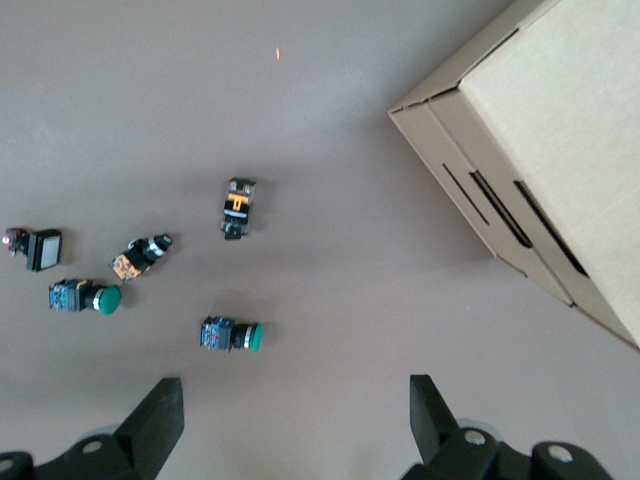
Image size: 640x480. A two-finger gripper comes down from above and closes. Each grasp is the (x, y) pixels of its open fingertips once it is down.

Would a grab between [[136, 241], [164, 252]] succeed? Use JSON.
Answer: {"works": false, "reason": "too_narrow"}

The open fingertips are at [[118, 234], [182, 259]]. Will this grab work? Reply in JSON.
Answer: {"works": true}

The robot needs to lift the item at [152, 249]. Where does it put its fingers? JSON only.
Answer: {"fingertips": [[128, 235], [162, 268]]}

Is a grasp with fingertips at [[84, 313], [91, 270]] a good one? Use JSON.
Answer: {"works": true}

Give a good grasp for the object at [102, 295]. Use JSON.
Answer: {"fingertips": [[90, 272], [90, 311]]}

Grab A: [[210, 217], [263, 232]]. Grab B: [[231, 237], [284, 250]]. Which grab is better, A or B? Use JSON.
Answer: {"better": "A", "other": "finger_hits_object"}

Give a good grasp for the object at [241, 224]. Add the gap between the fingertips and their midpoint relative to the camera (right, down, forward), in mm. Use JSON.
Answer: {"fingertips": [[219, 205], [259, 214]], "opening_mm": 50, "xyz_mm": [-105, -40, 489]}

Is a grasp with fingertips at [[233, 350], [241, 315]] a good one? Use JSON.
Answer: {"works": true}

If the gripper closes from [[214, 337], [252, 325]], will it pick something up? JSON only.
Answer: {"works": false, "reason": "too_narrow"}

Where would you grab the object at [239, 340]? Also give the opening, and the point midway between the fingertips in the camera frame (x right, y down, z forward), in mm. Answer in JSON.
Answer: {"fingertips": [[230, 352], [240, 312]], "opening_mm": 65, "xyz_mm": [-120, 126, 535]}

